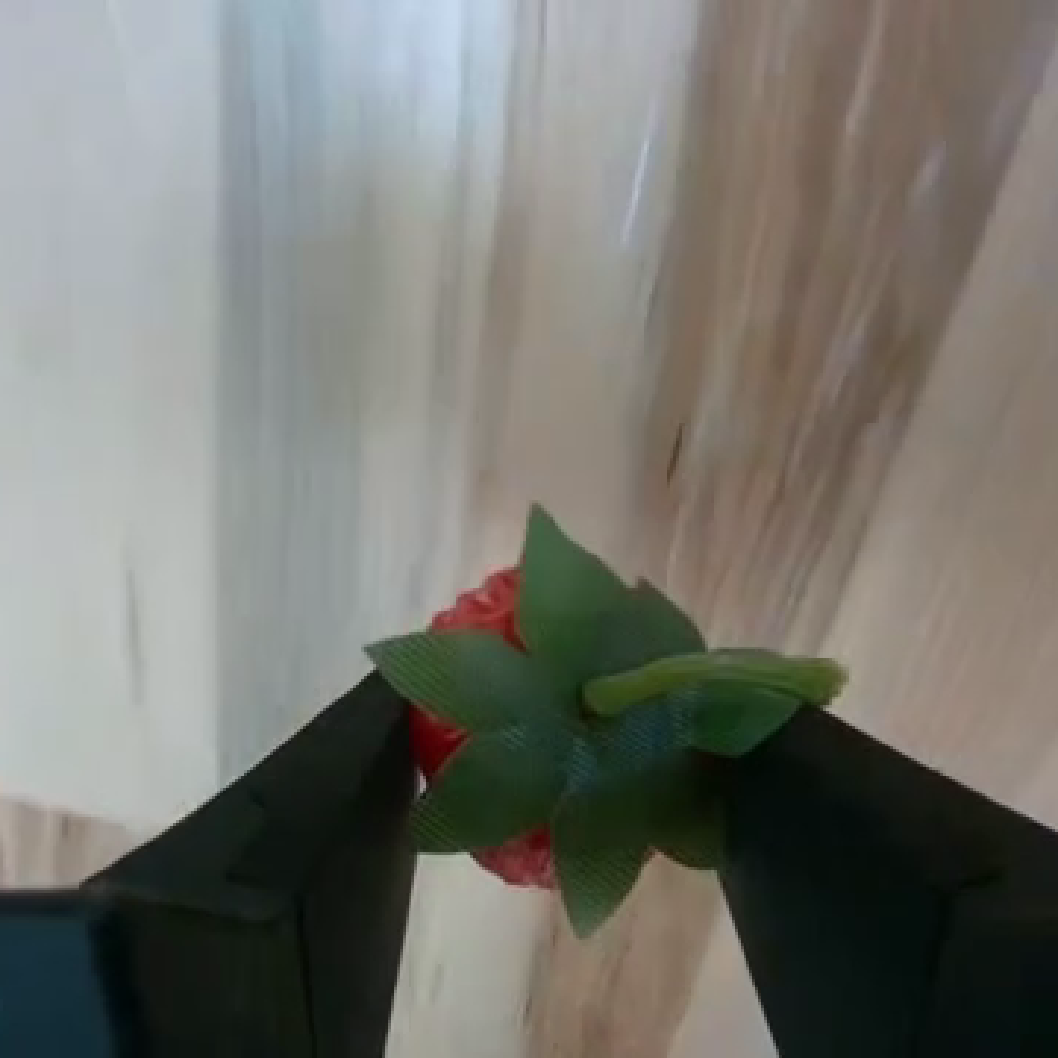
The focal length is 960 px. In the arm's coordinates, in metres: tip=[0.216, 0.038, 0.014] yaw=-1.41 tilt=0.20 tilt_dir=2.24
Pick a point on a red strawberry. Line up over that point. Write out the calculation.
Red strawberry: at (518, 862)
Spot straight below the gripper: (553, 705)
Offset right in the image ~ -0.002 m
Offset up in the image ~ -0.005 m
Image right, in the arm's axes = (cos(yaw), sin(yaw)) = (cos(-1.41), sin(-1.41)) = (0.160, -0.987)
Image up, in the arm's axes = (-sin(yaw), cos(yaw)) = (0.987, 0.160)
Move = offset right * image right + offset up * image up = -0.002 * (0.160, -0.987) + (-0.005) * (0.987, 0.160) = (-0.005, 0.001) m
Goal = tip + move = (0.216, 0.038) + (-0.005, 0.001) = (0.211, 0.039) m
Length of the move = sqrt((-0.005)**2 + 0.001**2) = 0.005 m
Lined up already (within 0.02 m)? 0.005 < 0.02, so yes
